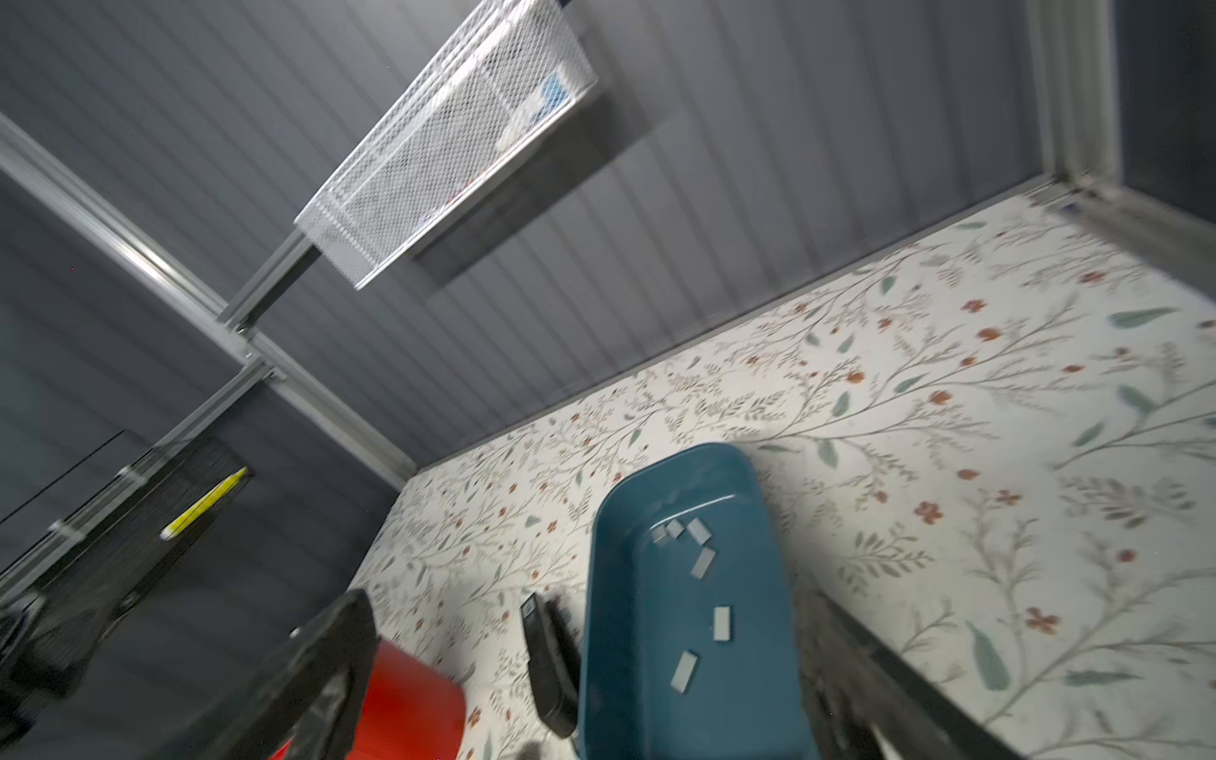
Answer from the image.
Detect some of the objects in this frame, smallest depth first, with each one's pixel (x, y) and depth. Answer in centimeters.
small white block: [722, 614], 34.5 cm
blue plastic tray: [676, 664], 34.7 cm
red container: [410, 711], 40.4 cm
white wire mesh basket: [512, 70], 41.6 cm

